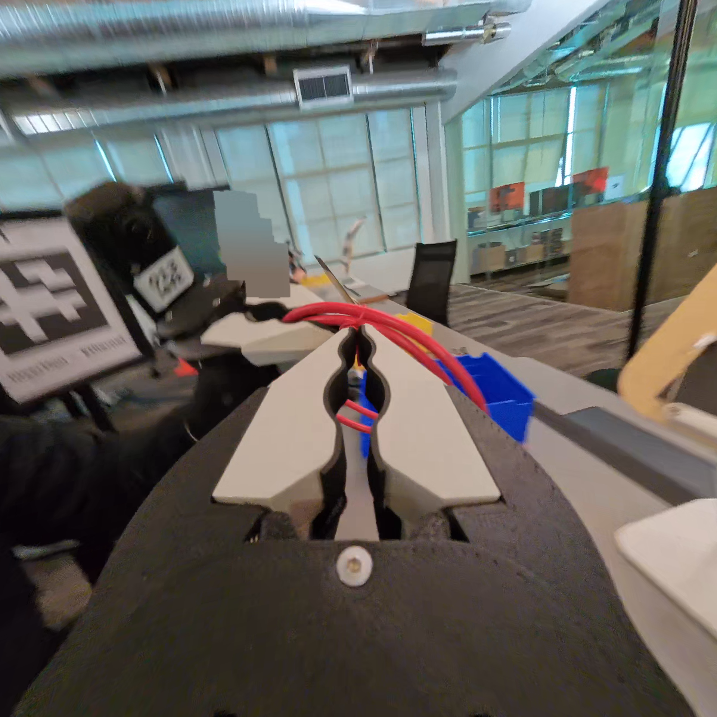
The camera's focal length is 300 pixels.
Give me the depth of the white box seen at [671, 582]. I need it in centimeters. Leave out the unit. 30.4
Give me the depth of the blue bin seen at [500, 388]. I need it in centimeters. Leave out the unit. 59.4
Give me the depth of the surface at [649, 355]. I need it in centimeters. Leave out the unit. 33.9
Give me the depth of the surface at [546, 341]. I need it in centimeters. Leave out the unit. 253.1
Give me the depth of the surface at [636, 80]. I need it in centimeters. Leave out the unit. 418.7
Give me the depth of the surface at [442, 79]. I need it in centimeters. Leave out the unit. 397.1
